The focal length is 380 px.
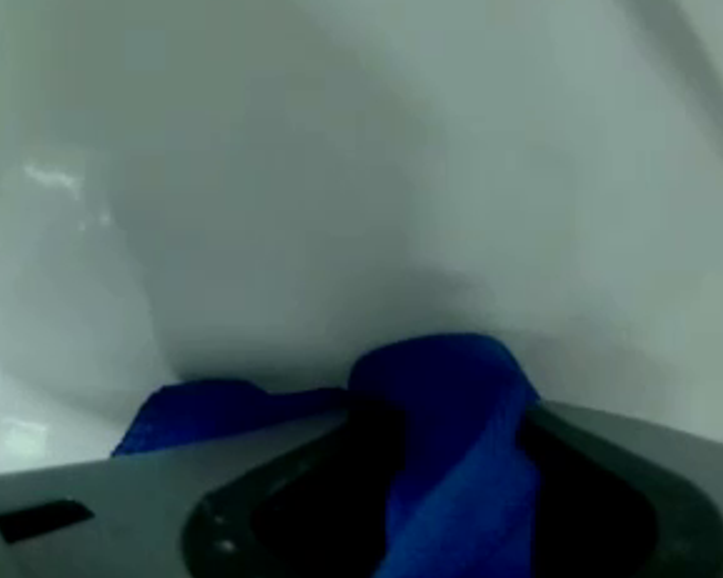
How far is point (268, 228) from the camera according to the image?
0.084 m

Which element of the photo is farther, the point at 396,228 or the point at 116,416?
the point at 116,416

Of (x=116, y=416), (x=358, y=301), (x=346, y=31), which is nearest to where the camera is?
(x=346, y=31)

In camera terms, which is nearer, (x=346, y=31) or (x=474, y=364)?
(x=346, y=31)

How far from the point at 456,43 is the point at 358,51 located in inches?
0.78

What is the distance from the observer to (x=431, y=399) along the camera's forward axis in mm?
95

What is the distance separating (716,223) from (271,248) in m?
0.104

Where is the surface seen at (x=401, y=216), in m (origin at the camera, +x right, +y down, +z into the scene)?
(0.008, -0.016, 0.080)

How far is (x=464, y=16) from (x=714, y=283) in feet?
0.287

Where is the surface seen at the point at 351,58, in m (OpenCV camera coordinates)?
(-0.004, -0.045, 0.067)

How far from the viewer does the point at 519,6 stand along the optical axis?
58 mm

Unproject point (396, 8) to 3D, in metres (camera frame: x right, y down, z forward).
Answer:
(0.005, -0.055, 0.062)

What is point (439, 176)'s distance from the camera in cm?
7.5

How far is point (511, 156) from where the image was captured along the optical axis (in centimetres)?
7.1

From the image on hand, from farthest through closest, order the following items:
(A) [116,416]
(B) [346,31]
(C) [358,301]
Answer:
(A) [116,416]
(C) [358,301]
(B) [346,31]

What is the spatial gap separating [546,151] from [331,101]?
46 mm

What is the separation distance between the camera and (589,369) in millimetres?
91

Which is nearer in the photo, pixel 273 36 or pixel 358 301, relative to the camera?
pixel 273 36

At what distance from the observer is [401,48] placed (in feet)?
0.214

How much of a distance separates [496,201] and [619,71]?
40mm

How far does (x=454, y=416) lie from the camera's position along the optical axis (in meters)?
0.090

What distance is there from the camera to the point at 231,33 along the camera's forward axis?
0.221 ft

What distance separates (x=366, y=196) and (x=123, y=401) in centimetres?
9.7
